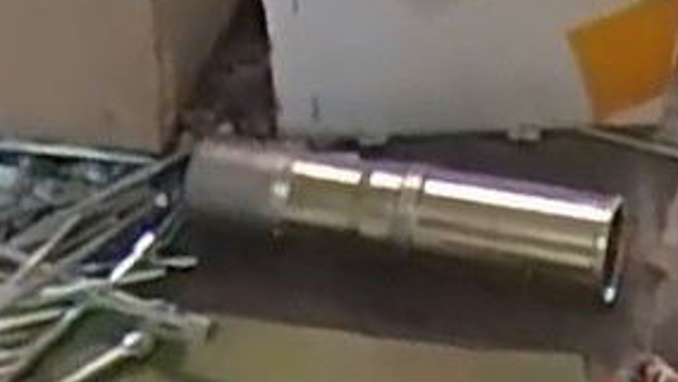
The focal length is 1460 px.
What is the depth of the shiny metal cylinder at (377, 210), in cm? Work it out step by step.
Edges: (185, 177), (622, 252)
Actual span ~ 12.2 cm
Span in the image = sqrt((622 - 185)**2 + (252 - 177)**2) = 443 px
Depth = focal length * actual span / span in the image = 1460 * 12.2 / 443 = 40.2 cm
